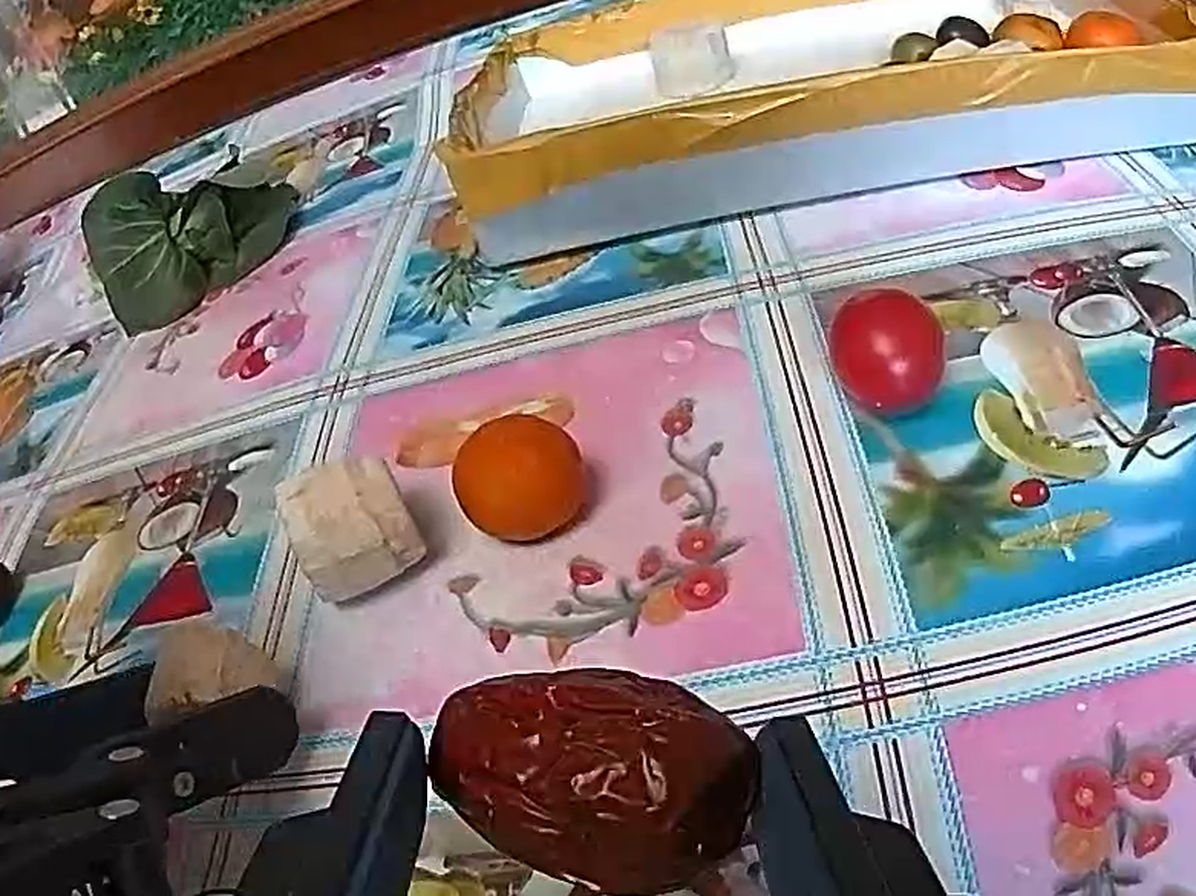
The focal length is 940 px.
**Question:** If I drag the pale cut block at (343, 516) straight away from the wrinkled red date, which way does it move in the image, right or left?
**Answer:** Left.

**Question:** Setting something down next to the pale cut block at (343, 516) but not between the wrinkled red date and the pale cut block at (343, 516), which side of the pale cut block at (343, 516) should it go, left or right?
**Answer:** Left.

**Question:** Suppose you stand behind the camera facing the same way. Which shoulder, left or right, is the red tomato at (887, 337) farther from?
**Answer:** Left.

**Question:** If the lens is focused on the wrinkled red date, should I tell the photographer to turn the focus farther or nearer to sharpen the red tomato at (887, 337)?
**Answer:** Farther.

